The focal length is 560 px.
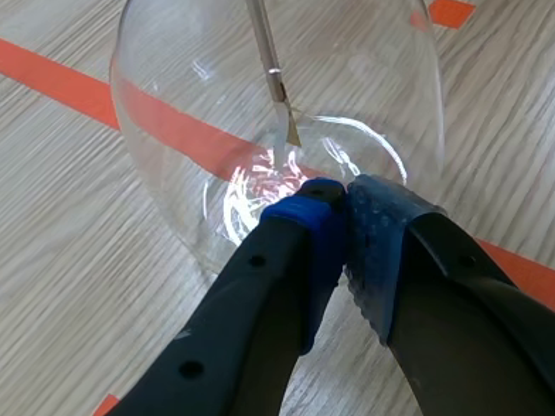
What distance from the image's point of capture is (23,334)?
0.195 m

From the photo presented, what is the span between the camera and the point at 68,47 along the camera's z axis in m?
0.295

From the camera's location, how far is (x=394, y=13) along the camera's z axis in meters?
0.135

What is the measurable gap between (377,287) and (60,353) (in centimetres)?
12.1

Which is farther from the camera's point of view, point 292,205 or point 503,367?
point 292,205

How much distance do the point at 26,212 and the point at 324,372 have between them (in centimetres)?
14.1

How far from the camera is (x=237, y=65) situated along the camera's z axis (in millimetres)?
126

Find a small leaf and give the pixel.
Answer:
[293, 132]

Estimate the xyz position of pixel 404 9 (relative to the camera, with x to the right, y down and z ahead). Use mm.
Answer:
(32, -50, 137)

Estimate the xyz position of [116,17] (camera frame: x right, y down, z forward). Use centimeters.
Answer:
(-8.8, -10.4, 30.2)

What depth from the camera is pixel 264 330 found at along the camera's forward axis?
8.1 centimetres

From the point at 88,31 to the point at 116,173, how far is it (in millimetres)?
112

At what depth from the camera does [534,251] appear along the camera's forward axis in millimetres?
169

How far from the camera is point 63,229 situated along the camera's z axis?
0.219 metres

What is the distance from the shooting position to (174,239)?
20.4 cm

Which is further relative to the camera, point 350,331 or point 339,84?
point 350,331

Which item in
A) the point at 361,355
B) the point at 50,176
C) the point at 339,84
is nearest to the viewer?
the point at 339,84

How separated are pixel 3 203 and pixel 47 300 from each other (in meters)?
0.059
